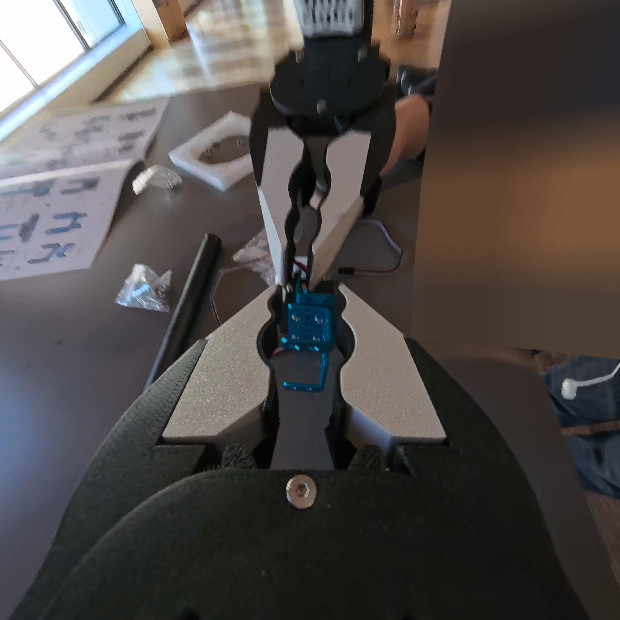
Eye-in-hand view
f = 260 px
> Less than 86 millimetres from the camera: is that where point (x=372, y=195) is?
no
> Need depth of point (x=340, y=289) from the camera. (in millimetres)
Approximately 124 millimetres.
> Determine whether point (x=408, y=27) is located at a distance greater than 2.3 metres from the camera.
yes
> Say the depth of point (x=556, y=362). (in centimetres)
That's 110.5 centimetres.
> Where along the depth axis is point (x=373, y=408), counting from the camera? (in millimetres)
The camera is 70 millimetres from point (x=373, y=408).
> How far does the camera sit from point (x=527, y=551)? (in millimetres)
46 millimetres.
